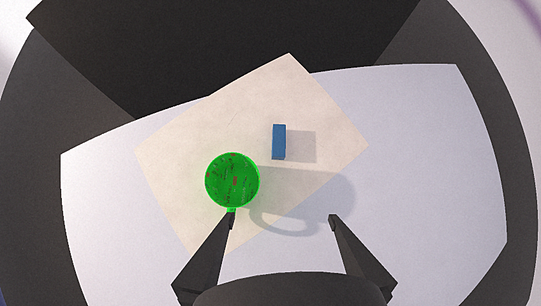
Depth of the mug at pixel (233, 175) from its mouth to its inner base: 0.074 m
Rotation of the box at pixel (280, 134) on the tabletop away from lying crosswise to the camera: 88°
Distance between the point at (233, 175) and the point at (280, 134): 0.120 m
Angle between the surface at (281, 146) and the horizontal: 0°
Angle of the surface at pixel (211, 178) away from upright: 3°
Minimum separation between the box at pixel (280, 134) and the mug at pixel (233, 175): 0.040 m
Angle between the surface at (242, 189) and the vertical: 90°
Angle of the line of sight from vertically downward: 15°
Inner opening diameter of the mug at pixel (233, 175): 0.087 m
